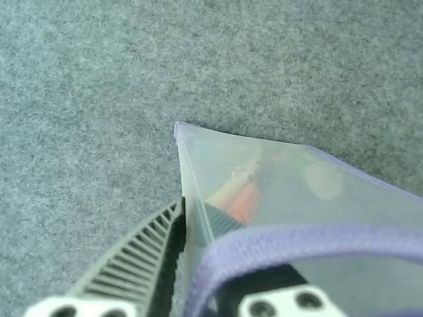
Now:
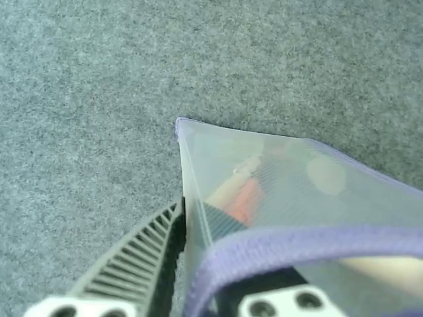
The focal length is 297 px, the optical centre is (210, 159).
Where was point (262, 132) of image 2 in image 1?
[260, 137]
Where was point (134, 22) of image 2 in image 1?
[134, 28]
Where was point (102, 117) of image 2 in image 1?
[102, 122]
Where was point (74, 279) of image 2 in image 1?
[73, 282]
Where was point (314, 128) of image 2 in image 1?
[312, 133]
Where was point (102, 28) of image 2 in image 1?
[102, 33]
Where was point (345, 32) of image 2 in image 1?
[342, 38]
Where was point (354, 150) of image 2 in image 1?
[352, 155]
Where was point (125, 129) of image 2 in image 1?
[125, 133]
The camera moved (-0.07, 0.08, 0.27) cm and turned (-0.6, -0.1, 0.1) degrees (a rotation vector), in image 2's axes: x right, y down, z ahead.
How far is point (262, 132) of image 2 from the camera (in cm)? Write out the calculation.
Match in image 1: (260, 137)
Lens distortion: small
Corrected for the turn = (260, 137) rotated by (0.6, 0.1, -0.1) degrees = (261, 134)
Shift in y = 134 − 132 = 2 px, too small to triangulate
Depth by eye ≈ 27.6 cm
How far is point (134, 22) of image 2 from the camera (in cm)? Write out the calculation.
Match in image 1: (134, 28)
Lens distortion: small
Corrected for the turn = (134, 28) rotated by (0.6, 0.1, -0.1) degrees = (134, 24)
Shift in y = 24 − 22 = 2 px, too small to triangulate
Depth by eye ≈ 28.8 cm
